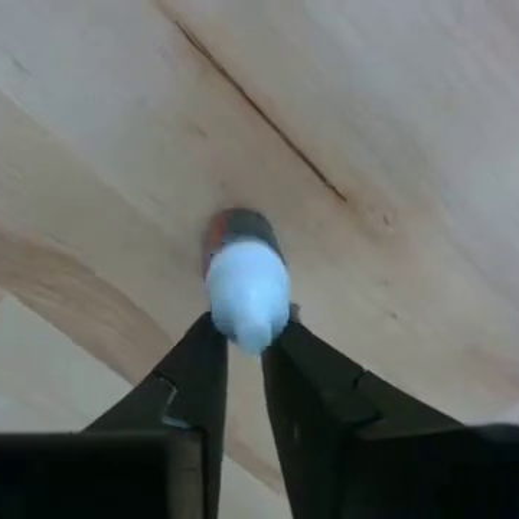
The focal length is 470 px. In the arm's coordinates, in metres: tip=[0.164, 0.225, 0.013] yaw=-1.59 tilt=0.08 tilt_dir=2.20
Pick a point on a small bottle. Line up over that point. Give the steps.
Small bottle: at (247, 280)
Spot straight below the gripper: (252, 293)
Gap right in the image ≈ -0.002 m
Gap up in the image ≈ 0.018 m
Image right, in the arm's axes = (cos(yaw), sin(yaw)) = (cos(-1.59), sin(-1.59)) = (-0.019, -1.000)
Image up, in the arm's axes = (-sin(yaw), cos(yaw)) = (1.000, -0.019)
Move = gap right × image right + gap up × image up = -0.002 × (-0.019, -1.000) + 0.018 × (1.000, -0.019) = (0.018, 0.002) m
Target = tip + move = (0.164, 0.225) + (0.018, 0.002) = (0.182, 0.227) m
Length of the move = √(0.018² + 0.002²) = 0.018 m
Lined up before moving (within 0.02 m)? 0.018 < 0.02, so yes
